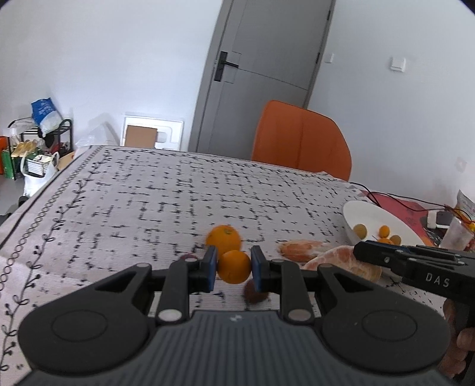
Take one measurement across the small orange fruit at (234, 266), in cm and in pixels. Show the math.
Physical size: about 2.0 cm
Edge pixels: (234, 250), (234, 284)
Apparent size = 284 - 250 = 34 px
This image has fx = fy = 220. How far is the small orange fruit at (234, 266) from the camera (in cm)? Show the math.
Distance from the camera = focal length * physical size / apparent size = 220 * 2.0 / 34 = 12.9 cm
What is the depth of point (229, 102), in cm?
152.5
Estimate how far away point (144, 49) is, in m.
1.19
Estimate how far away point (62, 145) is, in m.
1.26
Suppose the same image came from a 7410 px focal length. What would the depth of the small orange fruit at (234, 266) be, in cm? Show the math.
Distance from the camera = focal length * physical size / apparent size = 7410 * 2.0 / 34 = 435.9 cm
